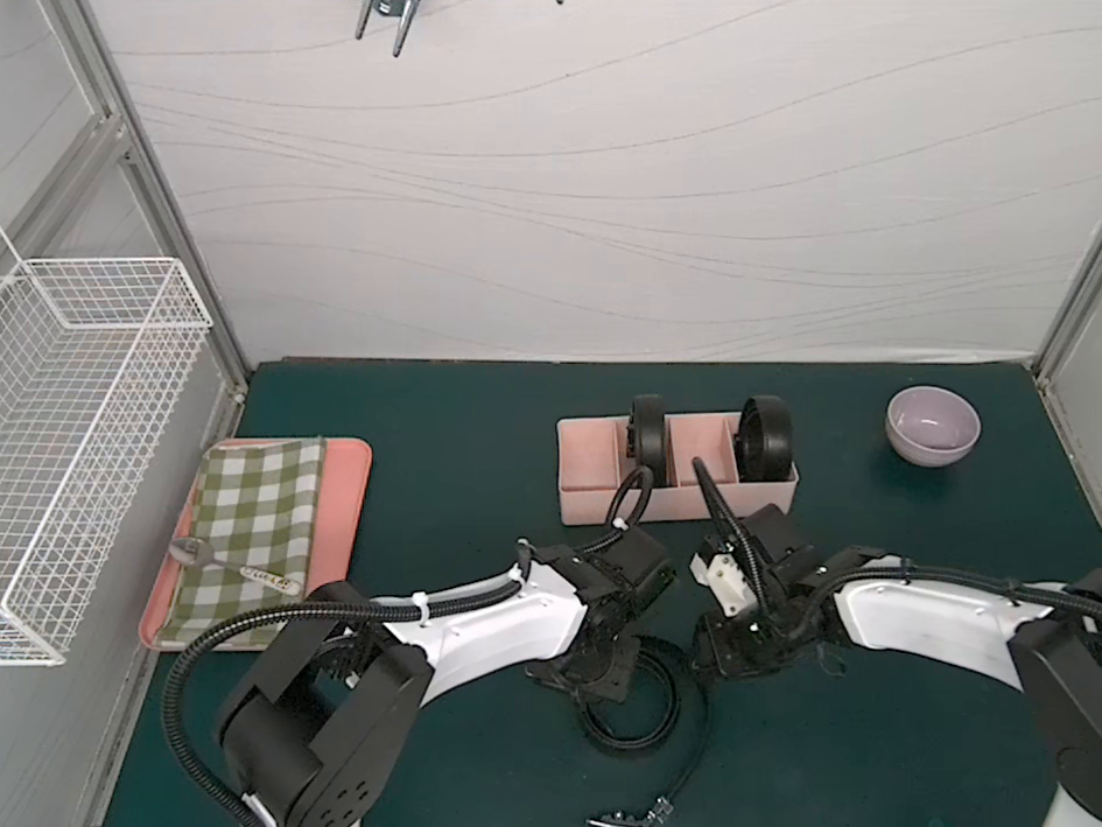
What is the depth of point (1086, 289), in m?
1.144
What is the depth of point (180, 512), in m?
1.062
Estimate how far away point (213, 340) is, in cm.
118.4
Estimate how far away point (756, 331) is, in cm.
123.0
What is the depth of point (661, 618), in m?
0.781
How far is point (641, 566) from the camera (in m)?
0.748
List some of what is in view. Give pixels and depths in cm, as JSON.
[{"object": "black leather belt", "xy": [645, 439], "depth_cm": 98.5}, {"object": "purple small bowl", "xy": [926, 426], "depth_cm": 113.8}, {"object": "white cartoon handle spoon", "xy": [190, 551], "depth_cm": 100.1}]
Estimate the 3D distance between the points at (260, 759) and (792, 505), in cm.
72.1
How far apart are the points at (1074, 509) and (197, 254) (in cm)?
117.8
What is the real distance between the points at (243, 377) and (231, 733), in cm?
85.0
